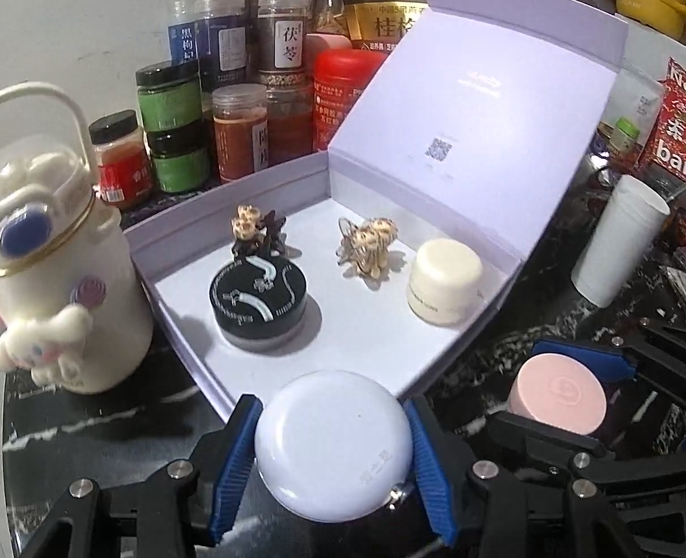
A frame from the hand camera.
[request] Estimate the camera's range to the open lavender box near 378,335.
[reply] 25.1 cm
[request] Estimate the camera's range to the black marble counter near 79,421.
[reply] 17.6 cm
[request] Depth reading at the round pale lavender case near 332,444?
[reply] 9.2 cm
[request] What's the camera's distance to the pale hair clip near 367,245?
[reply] 26.8 cm
